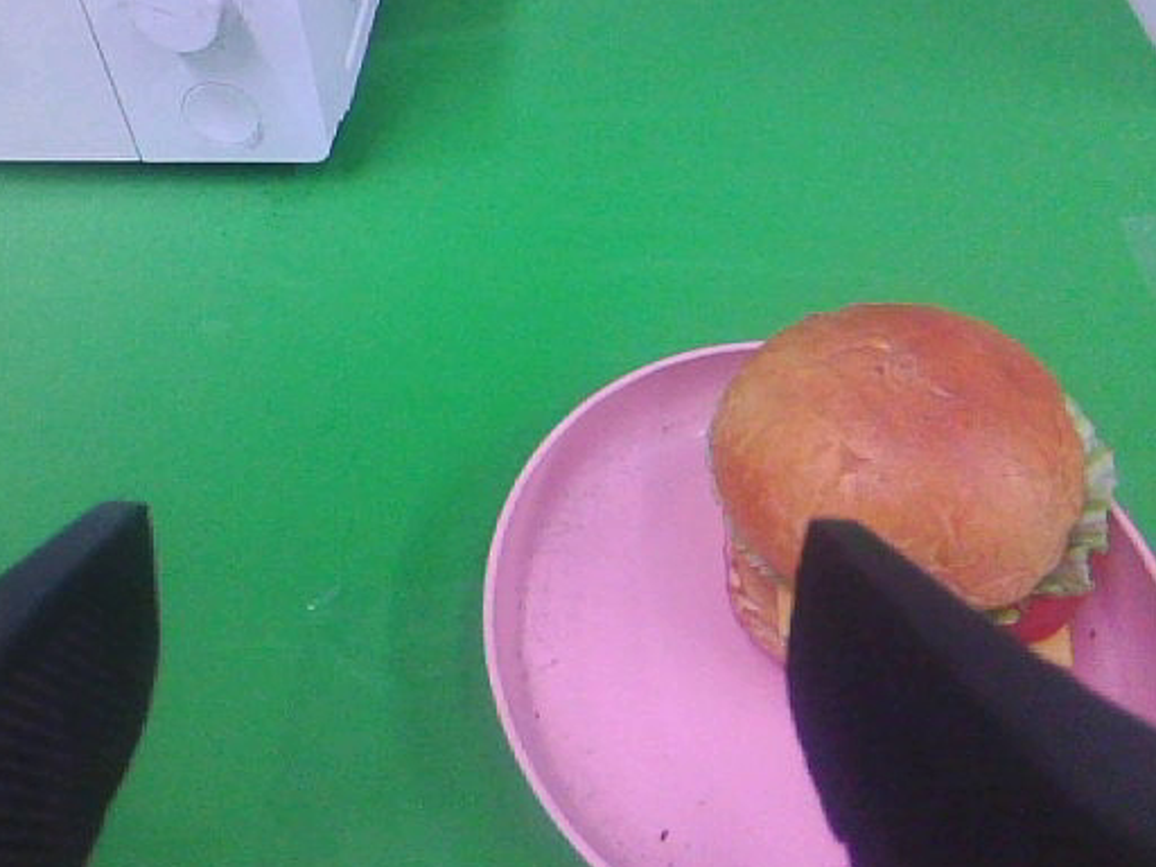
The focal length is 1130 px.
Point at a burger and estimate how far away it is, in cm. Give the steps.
Position in the image: (897, 452)
Edges: (716, 481), (1113, 487)
Apparent size = sqrt((1113 - 716)**2 + (487 - 481)**2) = 397 px
Physical size ~ 11.1 cm
Distance = focal length * physical size / apparent size = 1130 * 11.1 / 397 = 31.6 cm
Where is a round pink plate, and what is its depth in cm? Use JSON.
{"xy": [626, 635], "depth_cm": 37.0}
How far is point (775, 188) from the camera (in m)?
0.517
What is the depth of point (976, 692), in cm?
9.0
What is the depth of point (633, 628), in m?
0.372
